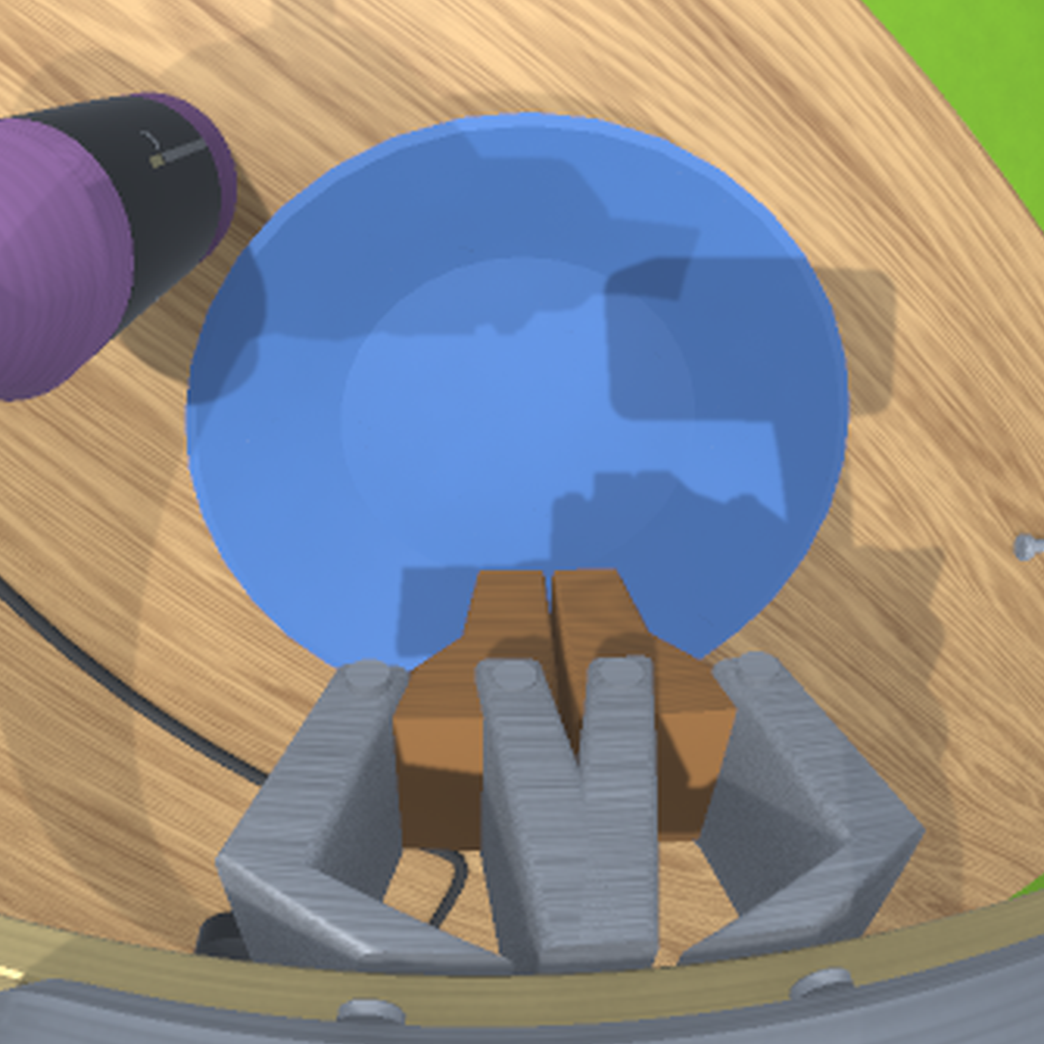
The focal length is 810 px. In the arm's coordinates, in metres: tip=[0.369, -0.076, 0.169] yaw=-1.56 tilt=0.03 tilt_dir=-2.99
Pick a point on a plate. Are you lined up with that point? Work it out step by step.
Plate: pixel (515, 387)
Spot straight below the gripper: (508, 346)
Gap right in the image ≈ 0.002 m
Gap up in the image ≈ -0.012 m
Image right, in the arm's axes = (cos(yaw), sin(yaw)) = (cos(-1.56), sin(-1.56)) = (0.011, -1.000)
Image up, in the arm's axes = (-sin(yaw), cos(yaw)) = (1.000, 0.011)
Move = gap right · image right + gap up · image up = 0.002 · (0.011, -1.000) + (-0.012) · (1.000, 0.011) = (-0.012, -0.002) m
Goal = tip + move = (0.369, -0.076) + (-0.012, -0.002) = (0.357, -0.078) m
Distance to move = √((-0.012)² + (-0.002)²) = 0.012 m
Lined up (within 0.02 m)? 0.012 < 0.02, so yes
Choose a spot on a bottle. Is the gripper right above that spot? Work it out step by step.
Bottle: pixel (7, 257)
Spot straight below the gripper: (508, 346)
Gap right in the image ≈ -0.078 m
Gap up in the image ≈ 0.051 m
Image right, in the arm's axes = (cos(yaw), sin(yaw)) = (cos(-1.56), sin(-1.56)) = (0.011, -1.000)
Image up, in the arm's axes = (-sin(yaw), cos(yaw)) = (1.000, 0.011)
Move = gap right · image right + gap up · image up = -0.078 · (0.011, -1.000) + 0.051 · (1.000, 0.011) = (0.050, 0.079) m
Goal = tip + move = (0.369, -0.076) + (0.050, 0.079) = (0.419, 0.003) m
Distance to move = √(0.050² + 0.079²) = 0.093 m
Lined up (within 0.02 m)? 0.093 ≥ 0.02, so no
